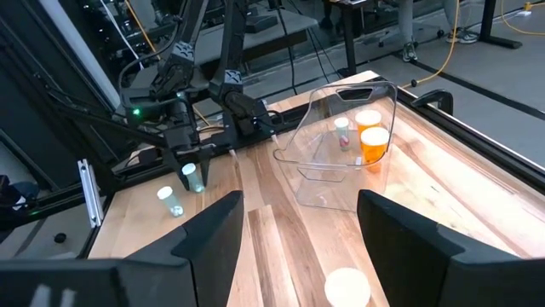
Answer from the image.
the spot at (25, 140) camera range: 218.7 centimeters
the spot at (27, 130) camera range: 219.4 centimeters
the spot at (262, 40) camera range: 94.8 centimeters
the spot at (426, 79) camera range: 239.4 centimeters
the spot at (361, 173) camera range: 49.7 centimeters
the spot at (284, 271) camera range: 38.3 centimeters
